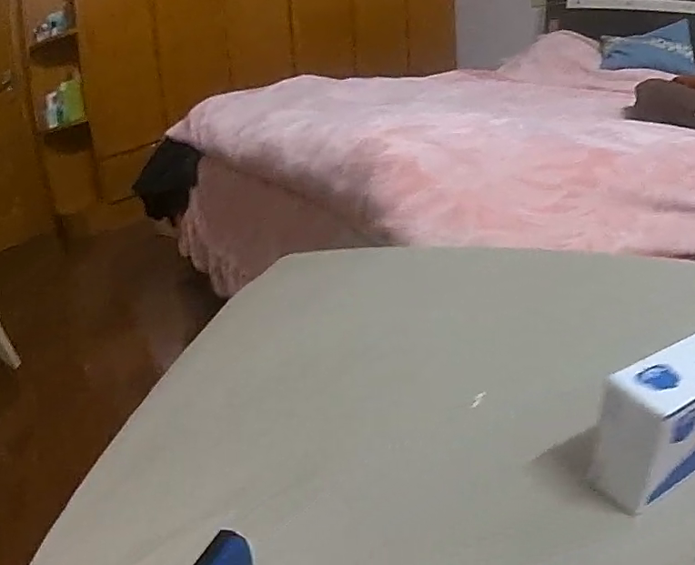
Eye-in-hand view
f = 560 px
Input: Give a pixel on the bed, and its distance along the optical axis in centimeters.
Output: (528, 162), 64.5 centimeters
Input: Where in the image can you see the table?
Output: (383, 389)
